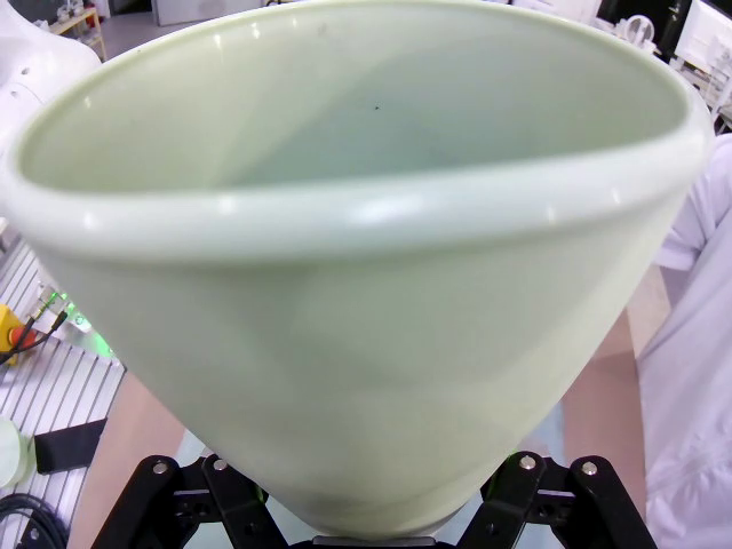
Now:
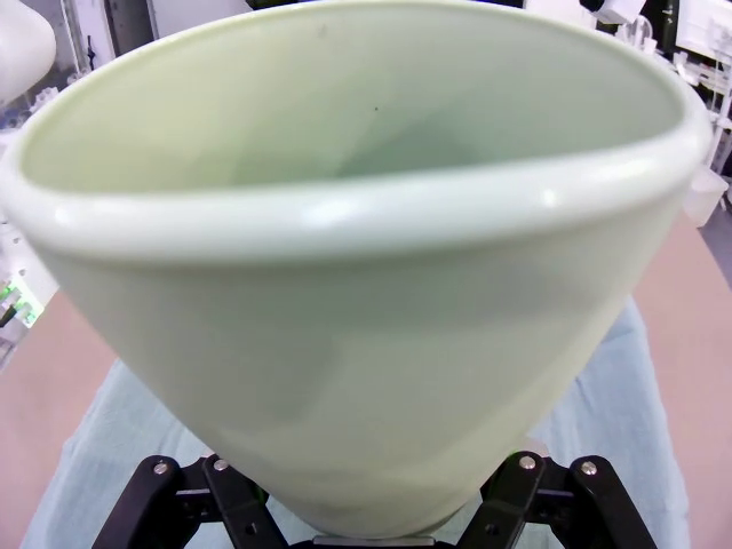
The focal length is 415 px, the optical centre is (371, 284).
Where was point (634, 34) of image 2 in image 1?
[635, 32]
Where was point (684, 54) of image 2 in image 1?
[681, 61]
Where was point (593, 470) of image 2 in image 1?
on the gripper
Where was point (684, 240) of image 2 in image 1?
[613, 328]
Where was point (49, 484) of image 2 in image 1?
hidden
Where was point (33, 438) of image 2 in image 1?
hidden
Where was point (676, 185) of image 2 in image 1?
on the gripper
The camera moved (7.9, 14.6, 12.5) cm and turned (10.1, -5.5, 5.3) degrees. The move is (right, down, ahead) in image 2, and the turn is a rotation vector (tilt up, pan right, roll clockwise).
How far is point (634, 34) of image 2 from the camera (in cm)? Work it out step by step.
Match in image 1: (635, 32)
Lens distortion: too large to triangulate
Estimated depth ≈ 170.4 cm
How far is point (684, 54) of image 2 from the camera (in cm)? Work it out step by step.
Match in image 1: (681, 61)
Lens distortion: too large to triangulate
Estimated depth ≈ 158.6 cm
